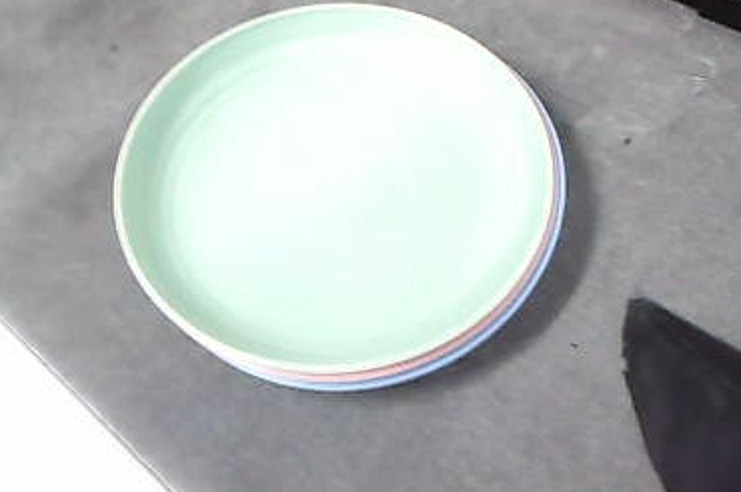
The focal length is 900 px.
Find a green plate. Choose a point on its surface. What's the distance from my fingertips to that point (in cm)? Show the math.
Where the fingertips would meet: at (305, 332), depth ≈ 12.3 cm
Green plate: at (333, 183), depth ≈ 44.4 cm
Ahead = object depth - fingertip depth = 44.4 - 12.3 = 32.1 cm
Right of the fingertips ≈ 1.6 cm
Down from the fingertips ≈ 0.4 cm
Total distance = √(ahead² + right² + down²) = √(32.1² + 1.6² + 0.4²) = 32.1 cm
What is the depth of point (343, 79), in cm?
47.8
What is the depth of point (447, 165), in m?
0.43
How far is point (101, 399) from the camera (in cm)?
41.5
